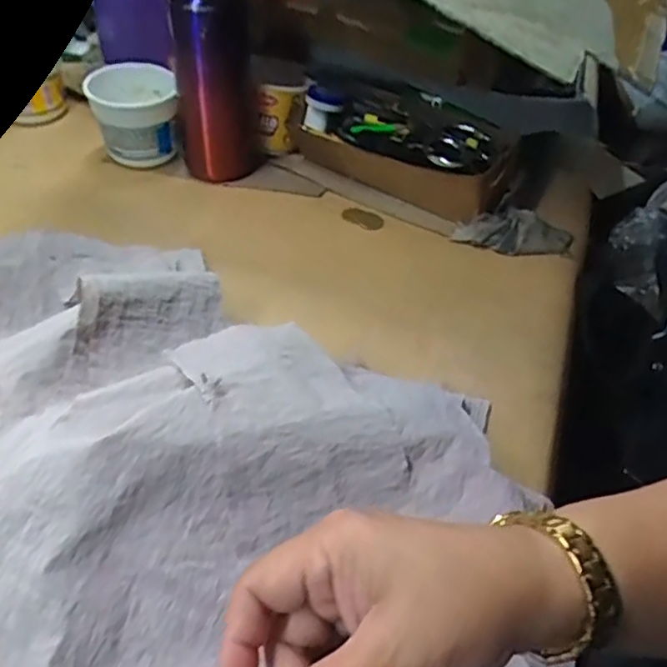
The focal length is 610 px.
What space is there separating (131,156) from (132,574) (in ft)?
1.560

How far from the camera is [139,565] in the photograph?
11.08 inches

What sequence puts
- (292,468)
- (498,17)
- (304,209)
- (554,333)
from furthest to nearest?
1. (304,209)
2. (554,333)
3. (498,17)
4. (292,468)

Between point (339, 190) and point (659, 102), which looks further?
point (659, 102)

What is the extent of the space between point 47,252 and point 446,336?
313 mm

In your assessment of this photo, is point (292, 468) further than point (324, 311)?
No

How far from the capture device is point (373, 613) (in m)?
0.195

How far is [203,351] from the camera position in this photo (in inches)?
14.14

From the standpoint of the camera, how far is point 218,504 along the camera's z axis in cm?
29.5

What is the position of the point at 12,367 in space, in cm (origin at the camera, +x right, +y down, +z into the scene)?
(-18.1, 1.9, 34.3)

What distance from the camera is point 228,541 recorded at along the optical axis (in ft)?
0.968

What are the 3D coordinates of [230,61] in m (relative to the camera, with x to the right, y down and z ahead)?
(-0.095, -0.252, 0.564)

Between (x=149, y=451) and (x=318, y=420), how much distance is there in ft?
0.286

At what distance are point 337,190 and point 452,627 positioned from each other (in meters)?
0.506

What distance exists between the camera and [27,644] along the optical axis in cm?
26.7

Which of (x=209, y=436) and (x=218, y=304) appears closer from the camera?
(x=209, y=436)

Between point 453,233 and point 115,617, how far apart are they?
0.440 metres

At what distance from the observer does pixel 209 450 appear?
0.955ft

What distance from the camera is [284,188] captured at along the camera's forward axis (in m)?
0.643

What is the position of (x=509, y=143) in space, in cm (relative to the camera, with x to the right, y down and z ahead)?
(16.6, -17.9, 57.6)

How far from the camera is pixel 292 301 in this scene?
1.710ft

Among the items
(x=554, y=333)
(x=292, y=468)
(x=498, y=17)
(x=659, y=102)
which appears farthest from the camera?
(x=659, y=102)

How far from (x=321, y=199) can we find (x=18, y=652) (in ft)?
1.546
